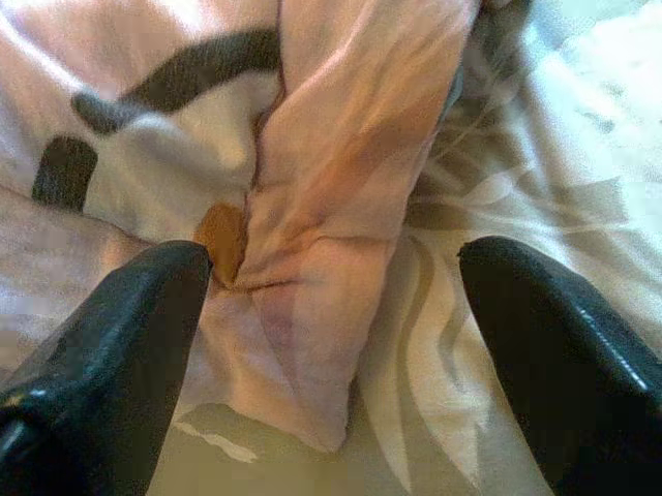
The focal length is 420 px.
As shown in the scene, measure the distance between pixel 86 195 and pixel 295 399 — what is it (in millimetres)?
80

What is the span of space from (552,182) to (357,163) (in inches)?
3.49

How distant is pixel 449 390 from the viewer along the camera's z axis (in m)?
0.13

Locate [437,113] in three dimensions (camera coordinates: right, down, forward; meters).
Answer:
(0.025, -0.030, 0.092)

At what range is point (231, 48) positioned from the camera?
9.1cm

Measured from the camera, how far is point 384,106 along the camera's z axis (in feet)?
0.30

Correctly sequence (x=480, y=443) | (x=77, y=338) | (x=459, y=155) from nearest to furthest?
(x=77, y=338), (x=480, y=443), (x=459, y=155)

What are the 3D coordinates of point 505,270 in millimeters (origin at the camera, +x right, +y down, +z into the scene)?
(37, 5, 85)

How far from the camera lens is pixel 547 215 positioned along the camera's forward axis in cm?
14.5

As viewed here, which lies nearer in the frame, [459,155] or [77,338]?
[77,338]

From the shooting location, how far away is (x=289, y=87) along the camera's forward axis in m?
0.10

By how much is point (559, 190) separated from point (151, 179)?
13.5 centimetres

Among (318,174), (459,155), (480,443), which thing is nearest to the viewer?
(318,174)

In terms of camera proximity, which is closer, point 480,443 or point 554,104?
point 480,443

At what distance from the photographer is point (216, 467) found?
0.14 metres

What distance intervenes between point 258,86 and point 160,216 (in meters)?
0.04

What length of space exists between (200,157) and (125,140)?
0.02 meters

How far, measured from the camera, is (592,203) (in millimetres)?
144

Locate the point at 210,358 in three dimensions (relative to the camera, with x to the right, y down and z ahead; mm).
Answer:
(-34, 33, 121)

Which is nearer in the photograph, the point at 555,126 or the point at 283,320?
the point at 283,320

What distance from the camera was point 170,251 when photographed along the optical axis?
86mm

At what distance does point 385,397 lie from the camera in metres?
0.13
